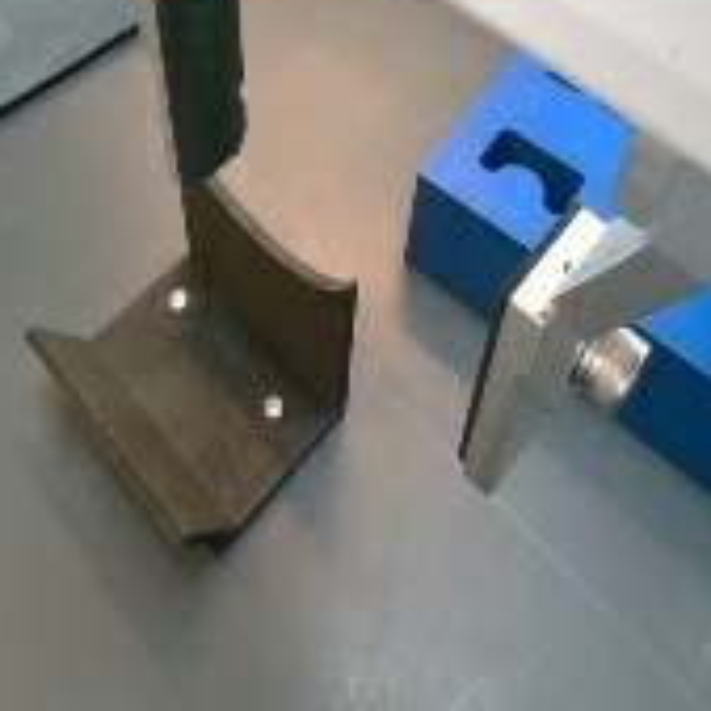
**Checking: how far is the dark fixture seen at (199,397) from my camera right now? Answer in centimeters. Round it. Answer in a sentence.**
The dark fixture seen at (199,397) sits 33 centimeters from the camera.

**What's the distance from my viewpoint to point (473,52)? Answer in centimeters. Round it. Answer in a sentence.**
From where the picture was taken, point (473,52) is about 50 centimeters away.

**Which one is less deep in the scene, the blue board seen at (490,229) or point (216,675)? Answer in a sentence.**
Of point (216,675) and the blue board seen at (490,229), the one nearer the lens is point (216,675).

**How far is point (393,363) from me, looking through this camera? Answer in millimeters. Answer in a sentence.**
From the lens, point (393,363) is about 362 millimeters away.

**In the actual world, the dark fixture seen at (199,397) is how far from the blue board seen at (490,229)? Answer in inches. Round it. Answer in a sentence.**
The blue board seen at (490,229) lies at a distance from the dark fixture seen at (199,397) of about 6 inches.

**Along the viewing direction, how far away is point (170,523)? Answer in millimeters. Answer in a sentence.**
Point (170,523) appears at a camera distance of 266 millimeters.

